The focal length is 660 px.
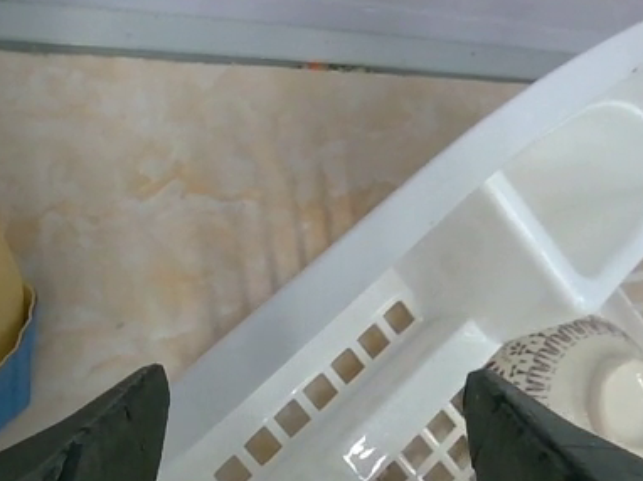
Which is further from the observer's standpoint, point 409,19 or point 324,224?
point 409,19

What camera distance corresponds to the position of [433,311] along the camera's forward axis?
0.350m

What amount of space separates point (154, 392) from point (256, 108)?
0.245 meters

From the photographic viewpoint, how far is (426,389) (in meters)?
0.318

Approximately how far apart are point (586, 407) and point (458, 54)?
0.234 meters

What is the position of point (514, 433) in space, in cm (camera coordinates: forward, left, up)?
(11.1, -3.3, -3.3)

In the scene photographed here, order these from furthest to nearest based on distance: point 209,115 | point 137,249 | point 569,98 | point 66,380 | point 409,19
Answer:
point 409,19
point 209,115
point 137,249
point 66,380
point 569,98

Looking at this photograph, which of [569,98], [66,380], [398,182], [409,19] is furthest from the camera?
[409,19]

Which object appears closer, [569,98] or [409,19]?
[569,98]

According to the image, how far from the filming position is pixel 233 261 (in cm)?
33.7

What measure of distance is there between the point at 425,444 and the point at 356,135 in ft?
0.575

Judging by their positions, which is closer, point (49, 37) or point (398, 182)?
point (49, 37)

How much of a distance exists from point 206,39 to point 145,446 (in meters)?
0.288

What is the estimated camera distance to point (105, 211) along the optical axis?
32.0 cm

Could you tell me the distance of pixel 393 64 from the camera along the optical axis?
0.413 meters

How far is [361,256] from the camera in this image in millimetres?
204

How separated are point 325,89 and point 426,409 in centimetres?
18.4

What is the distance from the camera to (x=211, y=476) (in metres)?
0.308

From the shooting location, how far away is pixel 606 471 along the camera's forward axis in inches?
3.39

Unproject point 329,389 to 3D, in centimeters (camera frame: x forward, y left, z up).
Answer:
(33.2, -0.4, -7.6)

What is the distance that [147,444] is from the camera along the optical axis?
0.424ft

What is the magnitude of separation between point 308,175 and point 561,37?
0.215 meters

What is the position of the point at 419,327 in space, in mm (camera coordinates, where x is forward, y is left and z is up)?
(352, -53, -47)
